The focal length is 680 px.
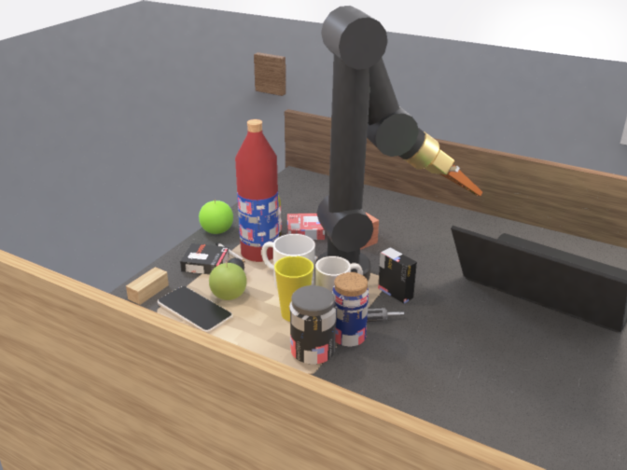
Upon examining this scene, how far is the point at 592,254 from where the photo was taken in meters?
1.536

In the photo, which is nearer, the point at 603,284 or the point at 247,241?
the point at 603,284

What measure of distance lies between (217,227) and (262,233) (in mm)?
155

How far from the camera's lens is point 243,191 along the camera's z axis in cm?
141.4

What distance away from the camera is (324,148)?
6.055 feet

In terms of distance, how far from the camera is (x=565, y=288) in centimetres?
125.6

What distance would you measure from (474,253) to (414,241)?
26.7 cm

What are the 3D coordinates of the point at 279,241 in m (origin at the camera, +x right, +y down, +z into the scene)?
(-0.071, 0.013, 1.399)

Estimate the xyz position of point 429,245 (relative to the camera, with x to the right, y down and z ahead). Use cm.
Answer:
(26.6, 2.5, 156.3)

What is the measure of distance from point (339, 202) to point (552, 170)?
0.552 metres

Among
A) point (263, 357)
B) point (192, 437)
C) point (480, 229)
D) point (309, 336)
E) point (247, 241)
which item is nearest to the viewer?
point (263, 357)

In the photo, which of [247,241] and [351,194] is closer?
[351,194]

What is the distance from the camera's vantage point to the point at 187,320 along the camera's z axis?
1.302 meters

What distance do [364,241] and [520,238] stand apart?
1.396 ft

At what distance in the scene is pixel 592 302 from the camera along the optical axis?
124.9cm

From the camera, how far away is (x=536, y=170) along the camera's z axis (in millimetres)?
1579

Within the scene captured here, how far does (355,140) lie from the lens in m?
1.259

